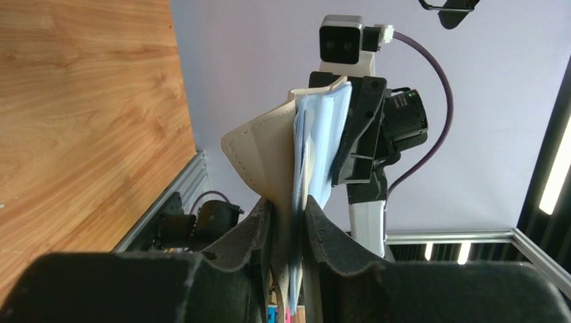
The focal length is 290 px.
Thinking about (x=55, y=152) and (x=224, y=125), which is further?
(x=224, y=125)

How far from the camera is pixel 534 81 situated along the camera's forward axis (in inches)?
27.38

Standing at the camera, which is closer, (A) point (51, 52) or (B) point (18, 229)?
(B) point (18, 229)

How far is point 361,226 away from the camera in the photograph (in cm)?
46.8

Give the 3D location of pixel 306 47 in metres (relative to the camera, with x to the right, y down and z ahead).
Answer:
(0.036, -0.278, 0.689)

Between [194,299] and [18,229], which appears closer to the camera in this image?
[194,299]

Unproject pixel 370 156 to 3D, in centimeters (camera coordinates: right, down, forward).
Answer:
(7.8, -0.8, 28.4)

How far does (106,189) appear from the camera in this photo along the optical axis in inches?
15.89

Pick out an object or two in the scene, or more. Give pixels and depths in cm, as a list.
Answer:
- cream cover (259, 155): 12.3 cm

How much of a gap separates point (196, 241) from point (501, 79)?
0.779 meters

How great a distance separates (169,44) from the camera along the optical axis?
2.012 ft

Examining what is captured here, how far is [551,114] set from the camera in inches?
28.68

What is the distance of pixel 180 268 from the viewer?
0.109ft

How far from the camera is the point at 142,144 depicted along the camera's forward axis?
499 mm

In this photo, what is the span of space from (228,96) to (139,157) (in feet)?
1.034

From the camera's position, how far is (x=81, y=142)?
0.358 meters

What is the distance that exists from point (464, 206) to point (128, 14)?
93.5 centimetres

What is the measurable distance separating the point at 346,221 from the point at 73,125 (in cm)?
72.0
